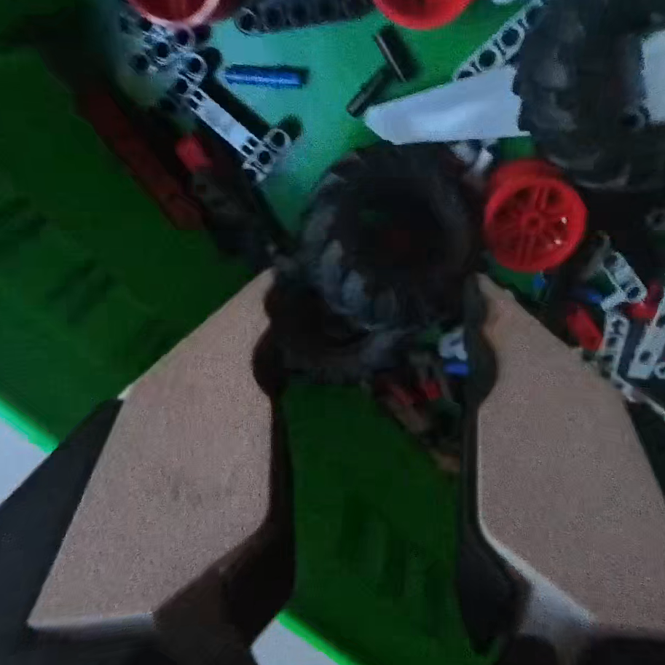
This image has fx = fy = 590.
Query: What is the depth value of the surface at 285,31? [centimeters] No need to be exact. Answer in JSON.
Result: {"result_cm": 18}
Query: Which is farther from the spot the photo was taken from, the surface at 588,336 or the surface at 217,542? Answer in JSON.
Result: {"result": "surface at 588,336"}
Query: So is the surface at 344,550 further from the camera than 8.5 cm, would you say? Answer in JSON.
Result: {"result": true}
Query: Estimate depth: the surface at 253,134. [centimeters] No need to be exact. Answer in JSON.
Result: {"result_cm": 19}
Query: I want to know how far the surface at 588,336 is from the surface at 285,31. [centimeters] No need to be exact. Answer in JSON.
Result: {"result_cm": 15}
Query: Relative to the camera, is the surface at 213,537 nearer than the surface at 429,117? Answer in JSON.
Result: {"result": true}
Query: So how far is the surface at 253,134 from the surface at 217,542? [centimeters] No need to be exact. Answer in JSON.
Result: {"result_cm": 15}
